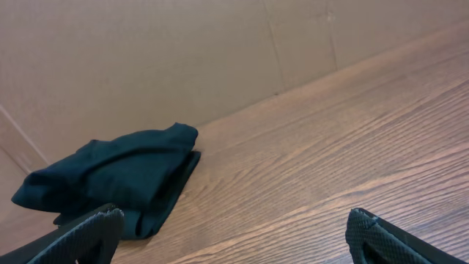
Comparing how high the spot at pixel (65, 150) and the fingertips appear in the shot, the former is higher.
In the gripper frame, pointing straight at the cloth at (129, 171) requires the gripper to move down.
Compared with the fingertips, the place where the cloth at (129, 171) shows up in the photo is higher.
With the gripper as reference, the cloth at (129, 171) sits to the left.
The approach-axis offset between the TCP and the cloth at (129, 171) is 0.222 m.
